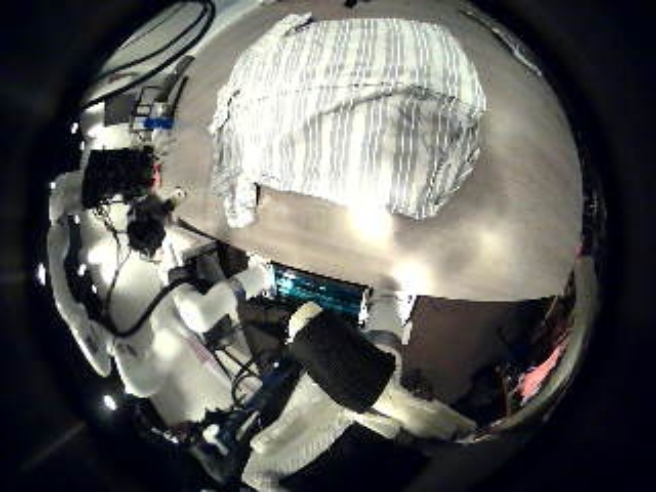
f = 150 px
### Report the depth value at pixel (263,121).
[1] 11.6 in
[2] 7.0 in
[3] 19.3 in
[1] 11.6 in

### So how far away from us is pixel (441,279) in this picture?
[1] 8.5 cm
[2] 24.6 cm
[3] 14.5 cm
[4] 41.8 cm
[2] 24.6 cm

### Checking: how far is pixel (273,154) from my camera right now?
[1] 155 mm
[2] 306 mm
[2] 306 mm

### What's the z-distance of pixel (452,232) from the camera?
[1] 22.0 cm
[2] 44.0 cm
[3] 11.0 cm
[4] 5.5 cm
[1] 22.0 cm

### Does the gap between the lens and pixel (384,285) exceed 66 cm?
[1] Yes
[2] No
[2] No

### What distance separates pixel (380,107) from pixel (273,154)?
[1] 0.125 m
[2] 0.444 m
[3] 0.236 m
[3] 0.236 m

